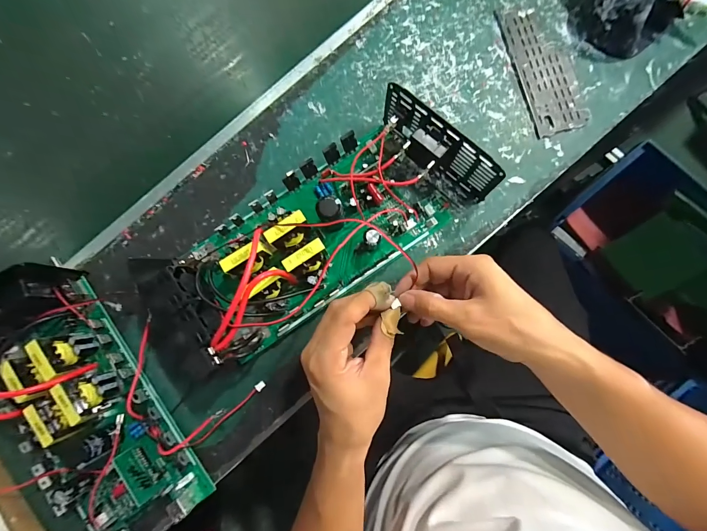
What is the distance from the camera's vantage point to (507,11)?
353 mm

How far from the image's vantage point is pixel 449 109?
0.348 meters

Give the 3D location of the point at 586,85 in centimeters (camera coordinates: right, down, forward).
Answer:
(24.7, -19.0, 34.0)

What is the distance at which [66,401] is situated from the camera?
296 millimetres

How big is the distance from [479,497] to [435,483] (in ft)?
0.150

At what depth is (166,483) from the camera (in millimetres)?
315

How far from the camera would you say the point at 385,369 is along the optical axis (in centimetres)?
26.2

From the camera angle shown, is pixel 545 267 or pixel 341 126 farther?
pixel 545 267

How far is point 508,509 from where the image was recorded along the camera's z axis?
0.270 meters

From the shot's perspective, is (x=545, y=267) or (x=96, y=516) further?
(x=545, y=267)

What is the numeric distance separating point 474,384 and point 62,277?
1.713ft

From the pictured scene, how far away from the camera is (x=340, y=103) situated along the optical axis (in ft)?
1.175

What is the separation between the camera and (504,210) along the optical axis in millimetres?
332

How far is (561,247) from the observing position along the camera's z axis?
875 mm

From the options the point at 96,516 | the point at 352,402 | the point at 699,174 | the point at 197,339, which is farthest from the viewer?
the point at 699,174

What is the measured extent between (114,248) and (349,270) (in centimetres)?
26.4

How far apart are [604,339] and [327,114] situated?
0.890m

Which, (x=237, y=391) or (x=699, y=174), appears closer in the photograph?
(x=237, y=391)

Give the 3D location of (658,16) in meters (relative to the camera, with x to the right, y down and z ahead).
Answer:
(0.313, -0.255, 0.330)

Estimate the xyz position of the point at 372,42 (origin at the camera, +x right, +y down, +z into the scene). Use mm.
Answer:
(21, -252, 364)

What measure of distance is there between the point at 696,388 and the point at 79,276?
109.4cm

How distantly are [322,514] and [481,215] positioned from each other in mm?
311

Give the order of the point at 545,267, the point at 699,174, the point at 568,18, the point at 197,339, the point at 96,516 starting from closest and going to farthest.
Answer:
1. the point at 197,339
2. the point at 96,516
3. the point at 568,18
4. the point at 545,267
5. the point at 699,174
